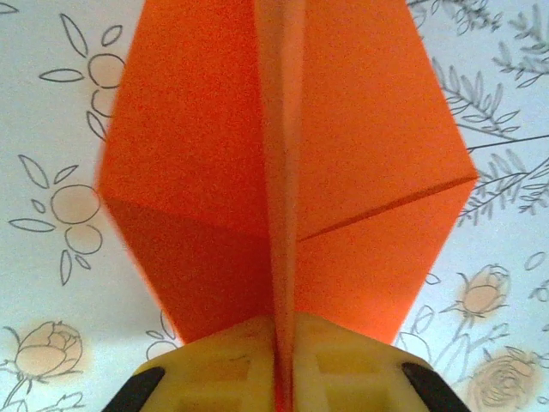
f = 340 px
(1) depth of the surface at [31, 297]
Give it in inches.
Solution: The depth is 3.7 inches.
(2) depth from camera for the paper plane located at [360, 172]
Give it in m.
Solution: About 0.081 metres from the camera.
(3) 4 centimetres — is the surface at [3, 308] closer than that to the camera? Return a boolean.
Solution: False
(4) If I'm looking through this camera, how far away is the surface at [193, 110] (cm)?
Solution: 7.6 centimetres, roughly.
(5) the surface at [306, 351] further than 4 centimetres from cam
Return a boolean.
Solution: True
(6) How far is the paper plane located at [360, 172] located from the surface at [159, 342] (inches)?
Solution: roughly 3.1 inches
